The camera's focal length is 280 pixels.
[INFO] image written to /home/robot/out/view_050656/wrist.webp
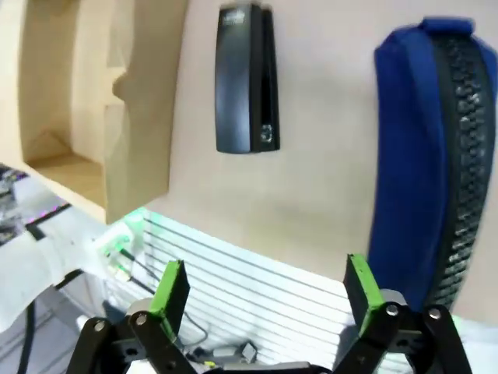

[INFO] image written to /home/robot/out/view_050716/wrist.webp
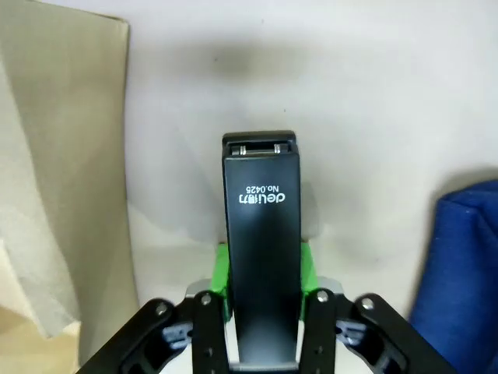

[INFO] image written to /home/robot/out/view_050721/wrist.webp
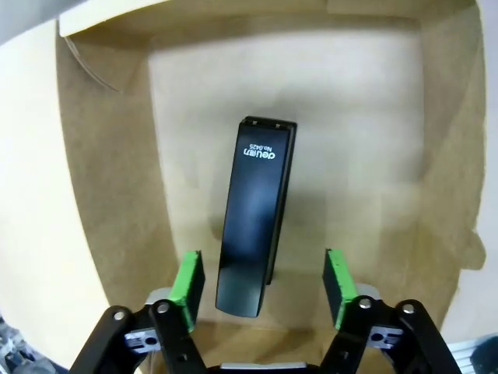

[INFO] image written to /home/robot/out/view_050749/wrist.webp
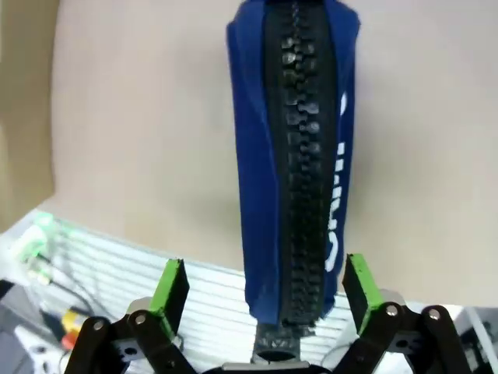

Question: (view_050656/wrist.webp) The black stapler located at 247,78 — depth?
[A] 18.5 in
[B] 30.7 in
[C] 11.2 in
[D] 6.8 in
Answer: D

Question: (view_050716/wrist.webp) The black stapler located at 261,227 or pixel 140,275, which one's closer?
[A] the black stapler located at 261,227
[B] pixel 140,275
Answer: A

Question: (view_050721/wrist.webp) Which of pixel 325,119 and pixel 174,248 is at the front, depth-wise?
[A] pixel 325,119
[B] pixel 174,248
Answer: A

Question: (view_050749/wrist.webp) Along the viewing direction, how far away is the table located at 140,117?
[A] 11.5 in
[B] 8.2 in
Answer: B

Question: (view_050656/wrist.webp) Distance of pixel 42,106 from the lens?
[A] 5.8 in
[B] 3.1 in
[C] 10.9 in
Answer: C

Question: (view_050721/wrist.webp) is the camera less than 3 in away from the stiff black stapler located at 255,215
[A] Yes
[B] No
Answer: B

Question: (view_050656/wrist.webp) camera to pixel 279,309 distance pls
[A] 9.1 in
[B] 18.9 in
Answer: B

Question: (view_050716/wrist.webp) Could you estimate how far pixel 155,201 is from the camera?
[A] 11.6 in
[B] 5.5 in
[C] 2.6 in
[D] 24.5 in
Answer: B

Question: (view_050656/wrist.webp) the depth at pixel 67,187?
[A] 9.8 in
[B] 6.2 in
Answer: A

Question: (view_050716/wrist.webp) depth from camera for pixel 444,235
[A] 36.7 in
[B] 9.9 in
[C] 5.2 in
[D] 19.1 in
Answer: C

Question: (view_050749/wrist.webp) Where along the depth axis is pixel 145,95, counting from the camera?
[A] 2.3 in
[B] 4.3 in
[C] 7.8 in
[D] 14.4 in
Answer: C

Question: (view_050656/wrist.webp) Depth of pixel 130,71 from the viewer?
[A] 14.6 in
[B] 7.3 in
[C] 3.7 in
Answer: B

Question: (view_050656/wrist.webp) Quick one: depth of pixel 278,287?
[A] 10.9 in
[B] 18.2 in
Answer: B

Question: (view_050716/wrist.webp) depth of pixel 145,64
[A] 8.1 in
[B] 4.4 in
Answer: B

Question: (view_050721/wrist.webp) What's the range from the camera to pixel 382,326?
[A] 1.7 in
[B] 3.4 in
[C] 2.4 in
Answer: B

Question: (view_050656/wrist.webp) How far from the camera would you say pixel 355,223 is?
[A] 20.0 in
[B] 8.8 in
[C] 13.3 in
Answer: B

